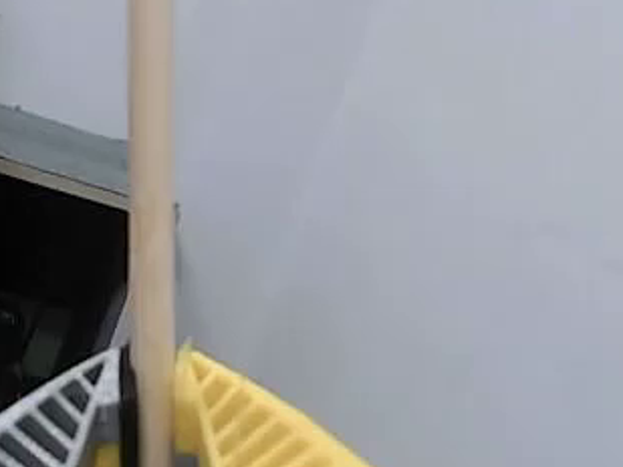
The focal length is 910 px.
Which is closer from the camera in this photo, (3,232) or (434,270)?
(434,270)

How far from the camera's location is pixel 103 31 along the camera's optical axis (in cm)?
181.0

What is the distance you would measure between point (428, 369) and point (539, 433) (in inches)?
7.44

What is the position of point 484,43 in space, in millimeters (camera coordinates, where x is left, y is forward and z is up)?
(-227, 1243, 252)

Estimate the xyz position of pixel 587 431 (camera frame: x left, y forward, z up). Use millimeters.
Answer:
(-274, 974, -198)

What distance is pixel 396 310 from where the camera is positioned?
49.37 inches

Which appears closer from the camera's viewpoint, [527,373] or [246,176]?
[527,373]

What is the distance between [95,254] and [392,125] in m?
0.678

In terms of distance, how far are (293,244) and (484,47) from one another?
17.68 inches

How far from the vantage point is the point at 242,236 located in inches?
63.91

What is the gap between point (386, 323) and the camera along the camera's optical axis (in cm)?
126.9

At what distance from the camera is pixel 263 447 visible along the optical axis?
0.106 meters

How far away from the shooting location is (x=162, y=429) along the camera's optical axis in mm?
123

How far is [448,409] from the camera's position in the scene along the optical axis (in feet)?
3.727

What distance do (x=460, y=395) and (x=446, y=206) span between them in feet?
0.813

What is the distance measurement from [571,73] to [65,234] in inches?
38.78

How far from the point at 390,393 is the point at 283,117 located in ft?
1.873

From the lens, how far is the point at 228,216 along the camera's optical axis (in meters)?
1.669

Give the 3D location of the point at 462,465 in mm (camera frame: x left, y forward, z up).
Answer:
(-171, 1096, -267)

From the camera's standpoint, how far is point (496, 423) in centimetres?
106.8
